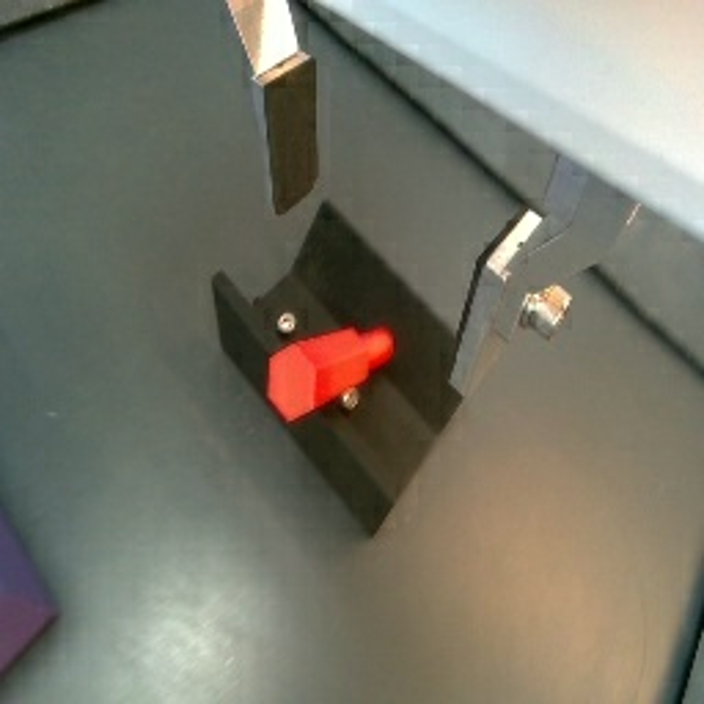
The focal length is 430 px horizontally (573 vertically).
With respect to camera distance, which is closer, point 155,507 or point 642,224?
point 155,507

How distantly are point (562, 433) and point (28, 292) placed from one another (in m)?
0.33

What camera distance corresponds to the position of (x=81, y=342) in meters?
0.24

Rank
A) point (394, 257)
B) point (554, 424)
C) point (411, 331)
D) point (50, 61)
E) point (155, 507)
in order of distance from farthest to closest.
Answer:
point (50, 61)
point (394, 257)
point (554, 424)
point (411, 331)
point (155, 507)

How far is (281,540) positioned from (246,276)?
127 mm

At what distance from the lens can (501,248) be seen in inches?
4.24

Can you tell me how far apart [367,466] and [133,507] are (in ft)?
0.39

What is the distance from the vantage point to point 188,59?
352mm

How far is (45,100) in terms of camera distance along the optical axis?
311mm

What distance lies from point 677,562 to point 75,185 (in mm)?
410

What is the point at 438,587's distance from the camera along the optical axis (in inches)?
8.61

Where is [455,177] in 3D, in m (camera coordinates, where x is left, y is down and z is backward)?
(-0.089, -0.106, -0.343)

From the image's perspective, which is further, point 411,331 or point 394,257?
point 394,257

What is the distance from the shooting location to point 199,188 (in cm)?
29.9

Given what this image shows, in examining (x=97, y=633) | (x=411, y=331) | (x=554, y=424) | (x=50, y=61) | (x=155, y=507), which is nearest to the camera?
(x=97, y=633)

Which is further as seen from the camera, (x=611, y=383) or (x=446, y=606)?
(x=611, y=383)

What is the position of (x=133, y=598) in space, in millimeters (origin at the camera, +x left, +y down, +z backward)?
(97, 84, -197)

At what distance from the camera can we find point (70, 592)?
19.4 centimetres

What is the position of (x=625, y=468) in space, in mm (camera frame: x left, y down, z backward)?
(-173, 52, -262)

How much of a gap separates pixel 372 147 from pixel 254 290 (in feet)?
0.46

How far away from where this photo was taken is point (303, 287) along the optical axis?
0.27m

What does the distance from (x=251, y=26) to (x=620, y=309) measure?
0.30 metres

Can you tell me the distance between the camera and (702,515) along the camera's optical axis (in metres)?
0.26
